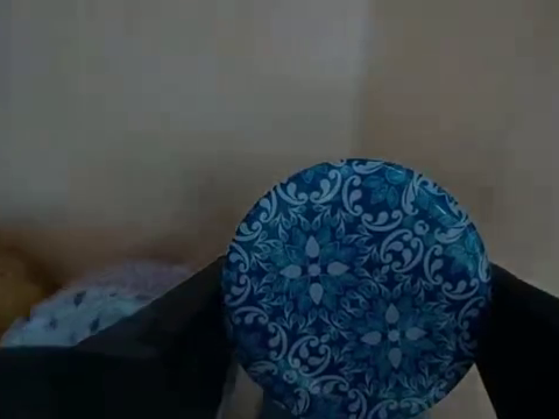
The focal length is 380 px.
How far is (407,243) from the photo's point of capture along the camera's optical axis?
7.4 cm

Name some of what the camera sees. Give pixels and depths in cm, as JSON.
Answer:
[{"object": "blue patterned round tin", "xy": [356, 285], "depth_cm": 7.5}]

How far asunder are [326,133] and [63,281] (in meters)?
0.109

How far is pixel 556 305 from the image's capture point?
7.1 cm

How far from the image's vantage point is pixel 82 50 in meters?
0.125

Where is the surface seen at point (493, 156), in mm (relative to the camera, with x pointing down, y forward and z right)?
(-17, 117, 69)

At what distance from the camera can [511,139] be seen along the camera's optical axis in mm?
115

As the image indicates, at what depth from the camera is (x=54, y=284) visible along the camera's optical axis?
0.471ft

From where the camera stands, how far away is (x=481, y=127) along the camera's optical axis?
0.378 ft

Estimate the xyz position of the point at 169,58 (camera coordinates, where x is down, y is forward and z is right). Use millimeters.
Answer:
(-48, 123, -34)

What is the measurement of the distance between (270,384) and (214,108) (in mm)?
85

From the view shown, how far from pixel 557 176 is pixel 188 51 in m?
0.126

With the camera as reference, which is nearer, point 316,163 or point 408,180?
point 408,180

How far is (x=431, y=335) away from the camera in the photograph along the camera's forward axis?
0.245ft

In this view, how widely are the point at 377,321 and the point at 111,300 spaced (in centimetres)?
6.3

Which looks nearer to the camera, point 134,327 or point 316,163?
point 134,327

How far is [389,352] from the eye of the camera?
7.6cm

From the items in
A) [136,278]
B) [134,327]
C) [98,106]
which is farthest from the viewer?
[98,106]
